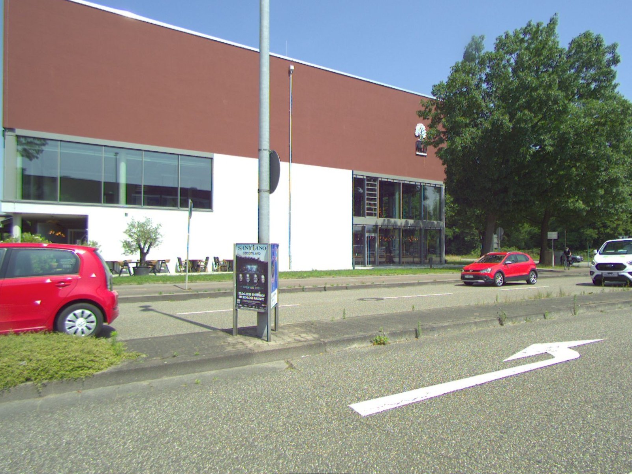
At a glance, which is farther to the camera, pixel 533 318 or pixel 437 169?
pixel 437 169

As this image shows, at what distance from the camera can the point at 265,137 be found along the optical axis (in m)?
5.35

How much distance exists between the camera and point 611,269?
1632cm

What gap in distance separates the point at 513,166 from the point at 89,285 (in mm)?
26736

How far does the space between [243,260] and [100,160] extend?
2008cm

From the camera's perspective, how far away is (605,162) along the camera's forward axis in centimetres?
2537

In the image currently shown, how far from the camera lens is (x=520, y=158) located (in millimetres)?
24409

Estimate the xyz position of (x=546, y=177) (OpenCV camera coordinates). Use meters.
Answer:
(16.44, -4.05, 27.60)

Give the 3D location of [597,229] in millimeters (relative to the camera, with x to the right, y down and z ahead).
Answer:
(54467, -1428, 74878)

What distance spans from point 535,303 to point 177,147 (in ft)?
69.5

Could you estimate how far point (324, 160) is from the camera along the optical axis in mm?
28846

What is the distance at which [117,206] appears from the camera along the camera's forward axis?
72.3 feet

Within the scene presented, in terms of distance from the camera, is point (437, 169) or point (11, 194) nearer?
point (11, 194)

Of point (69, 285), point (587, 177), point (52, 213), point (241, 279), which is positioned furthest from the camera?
point (587, 177)

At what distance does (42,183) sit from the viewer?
1258 inches

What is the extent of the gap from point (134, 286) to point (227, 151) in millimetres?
20213

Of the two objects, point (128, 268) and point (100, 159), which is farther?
point (100, 159)

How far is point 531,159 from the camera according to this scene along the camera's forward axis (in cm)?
2447

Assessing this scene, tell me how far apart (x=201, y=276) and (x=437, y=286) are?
31.2 feet

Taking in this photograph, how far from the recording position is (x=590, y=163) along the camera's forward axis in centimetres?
2764

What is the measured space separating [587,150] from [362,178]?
14.9m

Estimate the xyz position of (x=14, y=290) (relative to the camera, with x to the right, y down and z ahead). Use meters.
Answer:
(-4.14, 0.71, 5.36)

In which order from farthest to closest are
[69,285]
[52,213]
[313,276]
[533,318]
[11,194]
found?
[52,213] > [11,194] > [313,276] > [533,318] > [69,285]
